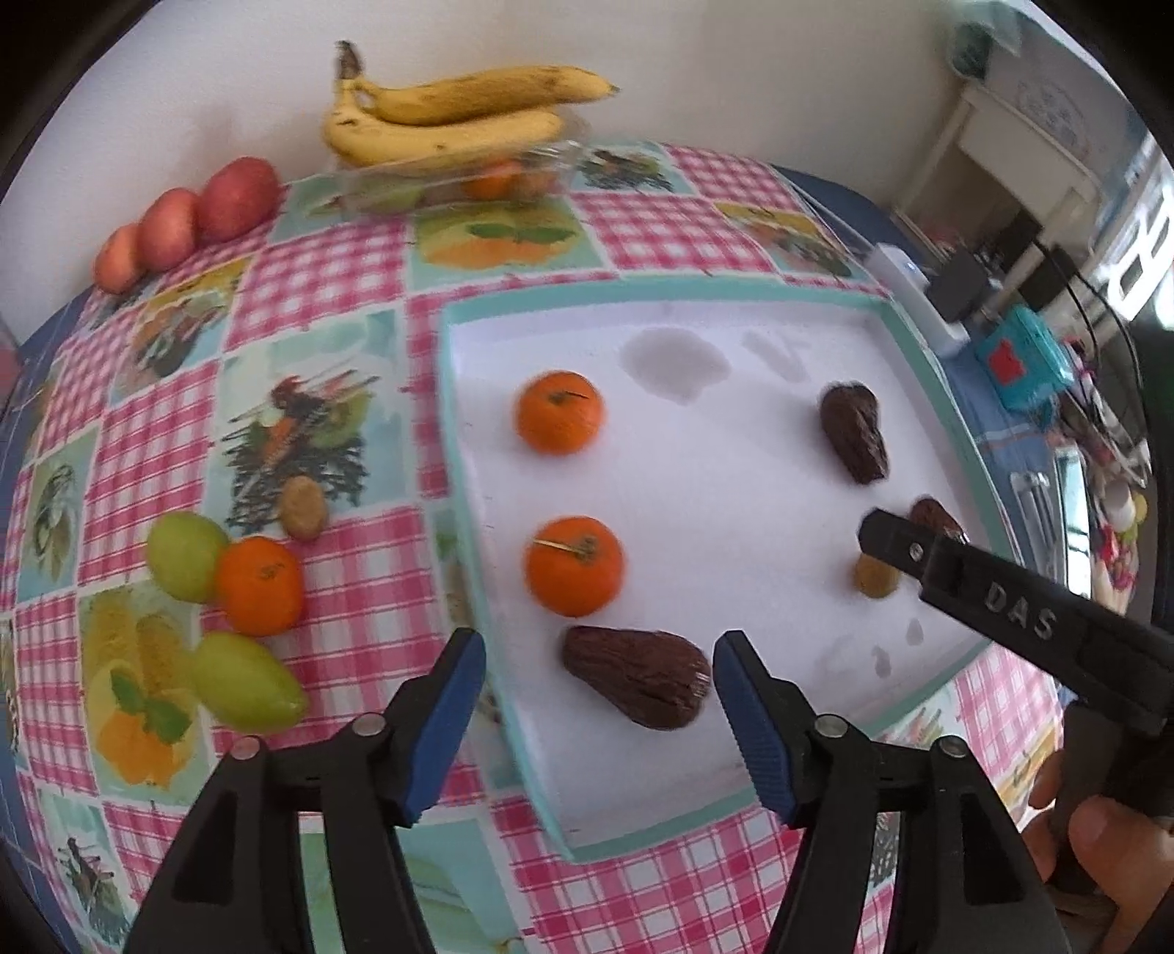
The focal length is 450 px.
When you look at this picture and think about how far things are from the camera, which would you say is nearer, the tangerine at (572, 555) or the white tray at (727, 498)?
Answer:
That would be the tangerine.
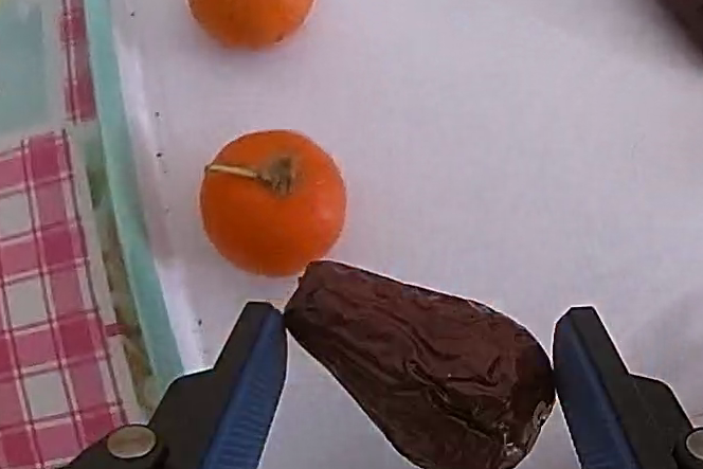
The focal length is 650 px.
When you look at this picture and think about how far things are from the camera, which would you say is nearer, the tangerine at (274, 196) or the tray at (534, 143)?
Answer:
That would be the tangerine.
